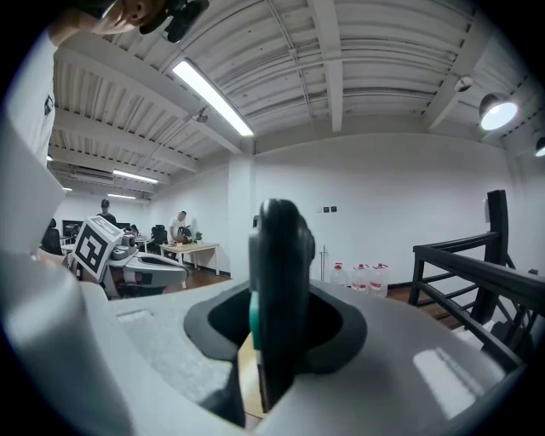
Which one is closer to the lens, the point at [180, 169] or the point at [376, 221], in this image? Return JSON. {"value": "point at [376, 221]"}
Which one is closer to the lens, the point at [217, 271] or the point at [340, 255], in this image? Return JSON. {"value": "point at [340, 255]"}
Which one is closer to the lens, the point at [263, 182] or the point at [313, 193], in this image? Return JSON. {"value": "point at [313, 193]"}
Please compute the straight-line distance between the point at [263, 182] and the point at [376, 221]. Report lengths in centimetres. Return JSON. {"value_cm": 201}
